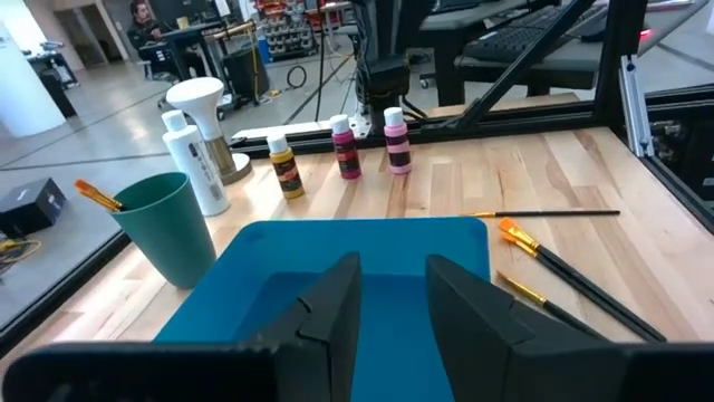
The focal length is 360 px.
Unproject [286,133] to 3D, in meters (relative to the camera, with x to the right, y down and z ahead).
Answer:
(-0.164, -0.156, 0.802)

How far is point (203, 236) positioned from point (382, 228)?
0.210 meters

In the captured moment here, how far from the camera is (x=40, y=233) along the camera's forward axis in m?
2.586

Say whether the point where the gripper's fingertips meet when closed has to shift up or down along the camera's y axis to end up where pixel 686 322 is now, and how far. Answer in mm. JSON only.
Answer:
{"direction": "down", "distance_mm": 73}

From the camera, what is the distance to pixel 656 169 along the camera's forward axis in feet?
1.515

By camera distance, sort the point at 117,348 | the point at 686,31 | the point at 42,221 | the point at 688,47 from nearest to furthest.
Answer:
the point at 117,348, the point at 42,221, the point at 688,47, the point at 686,31

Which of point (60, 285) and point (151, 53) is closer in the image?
point (60, 285)

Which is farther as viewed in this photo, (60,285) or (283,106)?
(283,106)

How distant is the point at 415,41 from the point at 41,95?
5693mm

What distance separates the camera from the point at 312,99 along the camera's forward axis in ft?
12.727

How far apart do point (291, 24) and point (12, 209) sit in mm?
4058

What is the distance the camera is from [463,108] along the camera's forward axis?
2.428 feet

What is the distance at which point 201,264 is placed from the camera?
0.420m

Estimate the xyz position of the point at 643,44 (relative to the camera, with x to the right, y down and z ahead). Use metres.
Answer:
(0.561, -0.316, 0.708)

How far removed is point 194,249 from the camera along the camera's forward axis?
1.332ft

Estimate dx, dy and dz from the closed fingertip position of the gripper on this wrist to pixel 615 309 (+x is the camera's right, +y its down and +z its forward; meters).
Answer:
(0.203, 0.070, 0.189)

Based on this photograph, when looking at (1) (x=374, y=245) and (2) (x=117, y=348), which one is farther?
(1) (x=374, y=245)

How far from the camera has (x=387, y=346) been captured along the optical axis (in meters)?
0.313

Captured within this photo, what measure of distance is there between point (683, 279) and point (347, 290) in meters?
0.370

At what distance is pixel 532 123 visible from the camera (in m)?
0.599

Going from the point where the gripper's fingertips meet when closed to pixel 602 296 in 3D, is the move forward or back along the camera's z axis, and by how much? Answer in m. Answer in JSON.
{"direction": "forward", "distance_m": 0.199}

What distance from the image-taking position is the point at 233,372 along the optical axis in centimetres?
3.6

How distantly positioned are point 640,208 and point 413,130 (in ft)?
1.195

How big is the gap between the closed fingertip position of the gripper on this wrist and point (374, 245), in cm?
26.3

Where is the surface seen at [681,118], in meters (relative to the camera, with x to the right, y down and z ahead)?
(0.498, -0.132, 0.554)

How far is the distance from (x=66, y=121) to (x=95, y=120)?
1.685ft

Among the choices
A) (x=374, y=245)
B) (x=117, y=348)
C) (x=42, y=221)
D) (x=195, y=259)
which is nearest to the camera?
(x=117, y=348)
